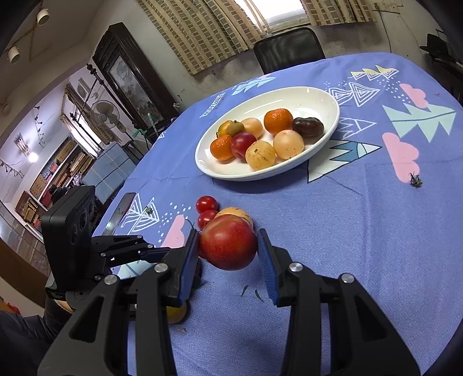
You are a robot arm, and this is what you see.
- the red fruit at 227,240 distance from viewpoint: 0.105 meters
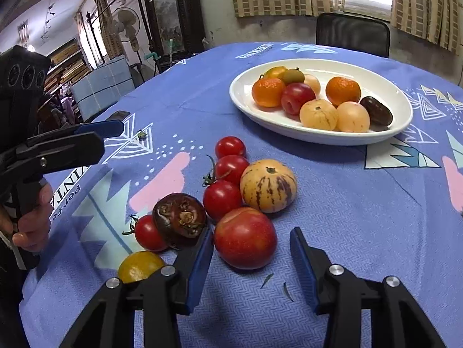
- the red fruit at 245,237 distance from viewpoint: 0.107 meters
